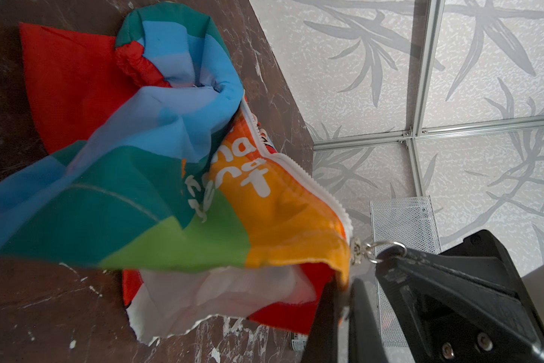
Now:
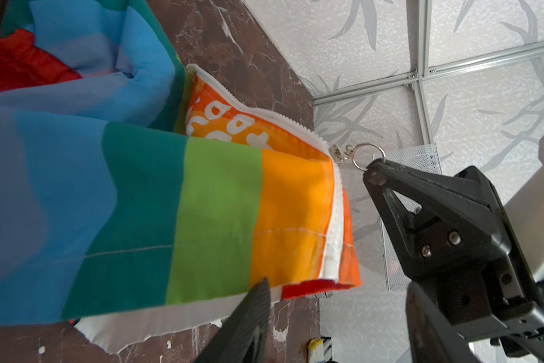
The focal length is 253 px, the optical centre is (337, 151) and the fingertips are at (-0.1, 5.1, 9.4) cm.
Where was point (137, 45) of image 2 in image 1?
[217, 67]
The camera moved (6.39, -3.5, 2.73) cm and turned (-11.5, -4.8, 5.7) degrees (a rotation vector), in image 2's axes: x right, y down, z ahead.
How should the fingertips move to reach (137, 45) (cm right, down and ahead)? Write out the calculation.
Match in image 1: (217, 67)
Lens distortion: small
With the camera's turn undone = (217, 67) rotated by (11.5, 4.8, -5.7) degrees = (222, 23)
Shift in x = 222 − 137 = 85 px
Pixels from centre = 222 − 337 = -115 px
Depth = (focal length × move right − pixels from centre × move ahead) / shift = (253 × 6.39 − (-115) × 2.73) / 85 = (1616.67 − (-313.95)) / 85 = 1930.62 / 85 = 22.7 cm
Right of the camera ≈ -18.0 cm
Down from the camera ≈ -8.9 cm
Offset = (right, down, depth) − fingertips = (-18.0, -8.9, 22.7) − (-0.1, 5.1, 9.4) = (-17.9, -14.0, 13.3) cm
Would closing now pinch that exact spot? no
